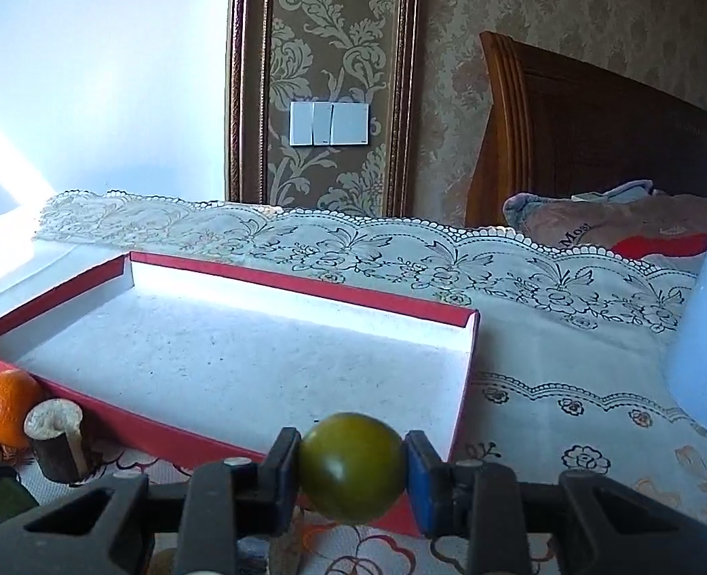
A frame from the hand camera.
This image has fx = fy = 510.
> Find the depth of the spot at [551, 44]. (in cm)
That's 125.3 cm.
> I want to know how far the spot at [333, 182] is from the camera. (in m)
Its depth is about 1.047 m.
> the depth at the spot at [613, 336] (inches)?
Roughly 16.0 in.
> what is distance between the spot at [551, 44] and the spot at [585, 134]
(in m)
~0.280 m
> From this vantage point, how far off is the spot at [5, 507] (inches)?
Somewhere near 6.1 in.
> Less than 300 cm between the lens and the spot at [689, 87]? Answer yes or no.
yes
